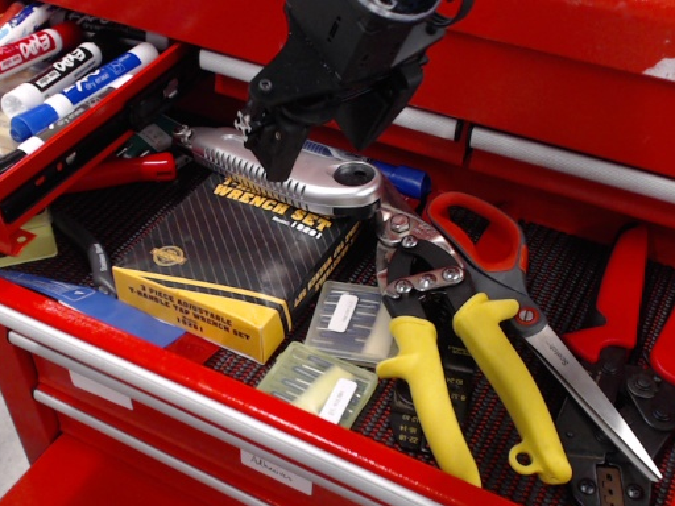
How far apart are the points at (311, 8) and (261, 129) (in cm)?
5.1
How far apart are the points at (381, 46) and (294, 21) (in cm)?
4.3
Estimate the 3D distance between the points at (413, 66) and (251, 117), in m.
0.083
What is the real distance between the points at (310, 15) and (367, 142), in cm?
8.8
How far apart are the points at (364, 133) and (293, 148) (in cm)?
6.8
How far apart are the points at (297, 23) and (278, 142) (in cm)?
4.9
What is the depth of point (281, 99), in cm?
31.3
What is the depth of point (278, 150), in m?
0.336
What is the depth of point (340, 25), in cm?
30.7
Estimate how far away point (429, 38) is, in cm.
34.7
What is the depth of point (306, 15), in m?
0.321
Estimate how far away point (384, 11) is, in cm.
28.3
